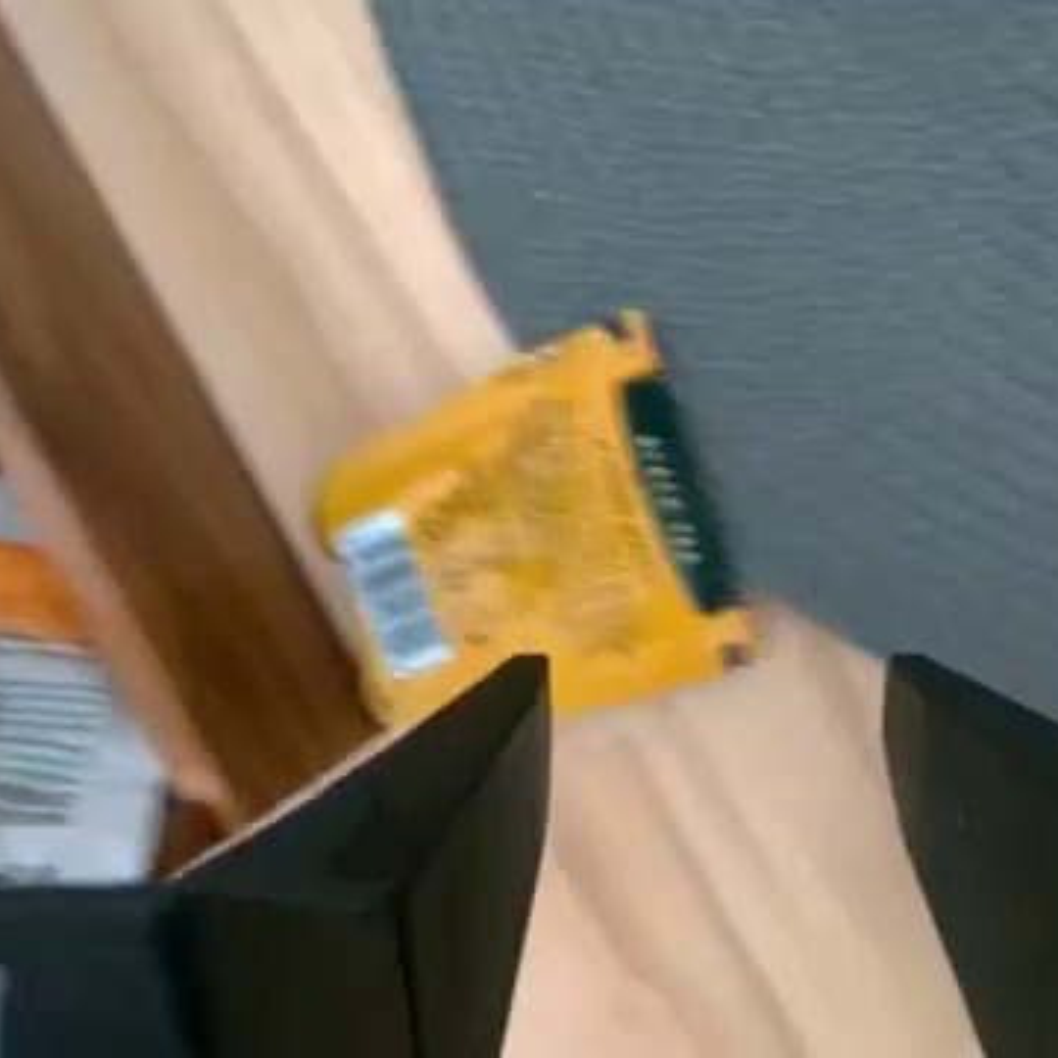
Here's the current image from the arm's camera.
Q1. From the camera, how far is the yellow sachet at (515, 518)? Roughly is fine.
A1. 17 centimeters

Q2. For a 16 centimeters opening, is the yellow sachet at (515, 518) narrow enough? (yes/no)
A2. Yes

